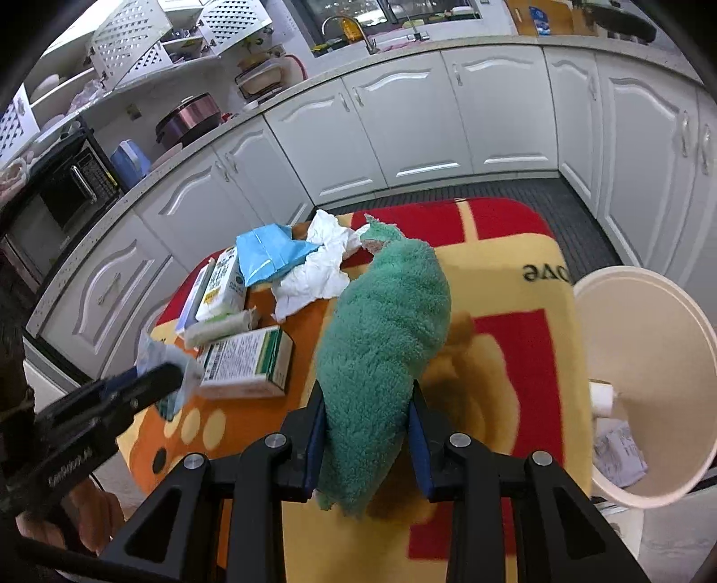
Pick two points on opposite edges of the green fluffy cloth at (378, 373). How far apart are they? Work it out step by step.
Actual size ≈ 4.0 cm
Opposite edges: (317, 352), (412, 385)
Size in pixels = √((412 − 317)² + (385 − 352)²) = 101 px
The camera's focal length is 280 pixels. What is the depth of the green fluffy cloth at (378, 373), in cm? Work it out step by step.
Distance from the camera = focal length × actual size / size in pixels = 280 × 4.0 / 101 = 11.1 cm
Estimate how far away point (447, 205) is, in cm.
28.0
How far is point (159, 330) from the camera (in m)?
0.38
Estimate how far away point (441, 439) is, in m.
0.08
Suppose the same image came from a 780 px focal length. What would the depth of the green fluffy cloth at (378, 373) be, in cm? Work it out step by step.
Distance from the camera = focal length × actual size / size in pixels = 780 × 4.0 / 101 = 30.9 cm
